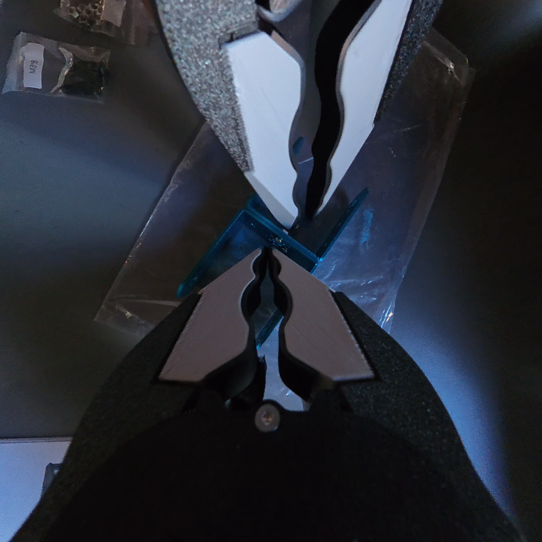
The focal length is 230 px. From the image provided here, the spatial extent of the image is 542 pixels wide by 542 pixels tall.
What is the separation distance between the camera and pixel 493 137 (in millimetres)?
189

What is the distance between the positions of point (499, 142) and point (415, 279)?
14.2 cm

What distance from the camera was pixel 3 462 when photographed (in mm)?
124

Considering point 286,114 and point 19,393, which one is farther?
point 19,393

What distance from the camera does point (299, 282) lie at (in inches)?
4.00

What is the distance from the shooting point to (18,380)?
0.427 ft

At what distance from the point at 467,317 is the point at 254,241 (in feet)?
0.548

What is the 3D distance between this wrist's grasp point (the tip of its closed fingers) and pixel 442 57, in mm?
222

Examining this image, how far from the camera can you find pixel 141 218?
0.149 meters

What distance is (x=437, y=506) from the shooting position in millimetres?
40

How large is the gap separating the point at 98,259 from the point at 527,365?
1.021 ft

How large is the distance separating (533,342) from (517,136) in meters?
0.170

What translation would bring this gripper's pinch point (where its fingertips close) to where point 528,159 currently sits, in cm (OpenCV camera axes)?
(21.6, -7.9, 3.8)

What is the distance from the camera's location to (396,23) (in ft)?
0.251

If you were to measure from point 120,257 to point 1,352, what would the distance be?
82mm

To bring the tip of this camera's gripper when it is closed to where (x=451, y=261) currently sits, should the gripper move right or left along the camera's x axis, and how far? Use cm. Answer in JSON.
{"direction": "right", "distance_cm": 13.7}

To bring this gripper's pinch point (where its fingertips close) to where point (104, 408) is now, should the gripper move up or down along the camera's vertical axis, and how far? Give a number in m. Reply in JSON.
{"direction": "down", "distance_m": 0.049}

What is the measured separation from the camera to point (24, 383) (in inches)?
5.13

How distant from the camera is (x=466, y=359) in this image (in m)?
0.165

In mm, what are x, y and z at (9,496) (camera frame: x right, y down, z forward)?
(-141, 122, 123)

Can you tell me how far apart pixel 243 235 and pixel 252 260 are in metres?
0.044

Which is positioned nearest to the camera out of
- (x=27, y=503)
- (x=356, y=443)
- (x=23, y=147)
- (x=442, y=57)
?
(x=356, y=443)

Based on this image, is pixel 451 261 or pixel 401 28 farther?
pixel 451 261

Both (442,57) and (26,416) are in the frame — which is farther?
(442,57)

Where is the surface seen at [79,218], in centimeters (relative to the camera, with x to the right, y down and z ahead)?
(-12.1, -3.3, 14.4)

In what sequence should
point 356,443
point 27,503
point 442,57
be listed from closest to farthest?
1. point 356,443
2. point 27,503
3. point 442,57

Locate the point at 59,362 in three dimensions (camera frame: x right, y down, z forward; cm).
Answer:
(-12.5, 5.4, 13.4)
